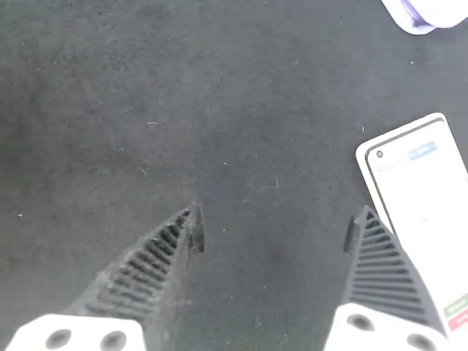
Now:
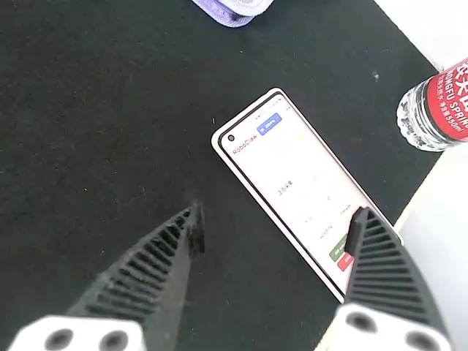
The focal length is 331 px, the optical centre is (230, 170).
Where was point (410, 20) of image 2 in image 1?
out of view
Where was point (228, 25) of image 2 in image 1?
[407, 31]
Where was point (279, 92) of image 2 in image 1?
[441, 119]
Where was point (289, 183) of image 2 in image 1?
[425, 220]
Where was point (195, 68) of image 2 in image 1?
[361, 68]
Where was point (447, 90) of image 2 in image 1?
out of view
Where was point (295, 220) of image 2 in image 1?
[420, 262]
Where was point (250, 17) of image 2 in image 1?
[433, 27]
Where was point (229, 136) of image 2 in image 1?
[378, 152]
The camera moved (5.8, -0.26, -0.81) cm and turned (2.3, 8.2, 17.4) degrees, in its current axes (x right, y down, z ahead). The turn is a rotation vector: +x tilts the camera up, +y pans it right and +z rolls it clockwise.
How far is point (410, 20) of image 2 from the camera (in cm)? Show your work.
Same point in image 1: out of view, so can't triangulate
Estimated depth ≈ 31.5 cm
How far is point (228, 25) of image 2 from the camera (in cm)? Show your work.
Same point in image 1: (407, 31)
Lens distortion: small
Corrected for the turn = (407, 31) rotated by (-2.3, -8.2, -17.4) degrees = (305, 17)
Disparity in x = 305 − 228 = 77 px
Pixels from centre = 305 − 230 = 75 px
Depth = (focal length × move right − pixels from centre × move ahead) / disparity = (331 × 5.8 − 75 × (-0.81)) / 77 = (1919.8 − (-60.75)) / 77 = 1980.55 / 77 = 25.7 cm
